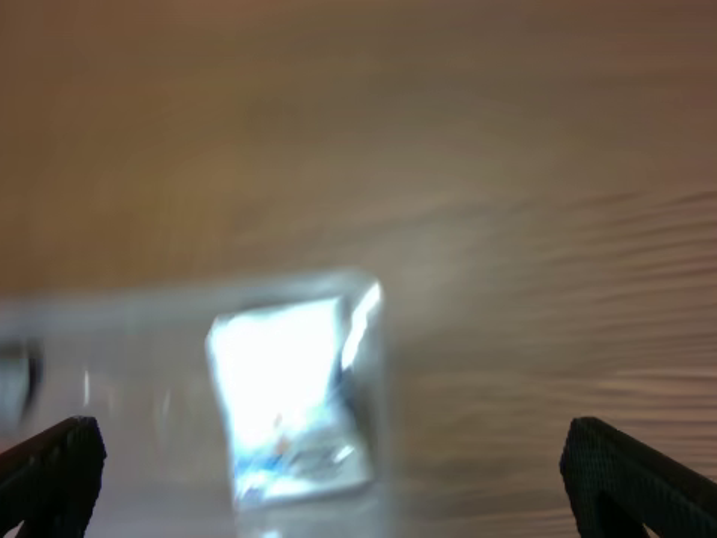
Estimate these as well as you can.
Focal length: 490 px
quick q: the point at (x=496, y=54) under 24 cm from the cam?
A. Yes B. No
B.
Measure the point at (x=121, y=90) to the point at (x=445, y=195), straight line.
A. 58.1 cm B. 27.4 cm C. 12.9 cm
B.
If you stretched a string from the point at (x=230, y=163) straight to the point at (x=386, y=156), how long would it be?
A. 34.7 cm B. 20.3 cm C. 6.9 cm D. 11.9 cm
D.
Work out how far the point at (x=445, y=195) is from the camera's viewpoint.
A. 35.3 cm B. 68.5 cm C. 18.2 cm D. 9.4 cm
A.
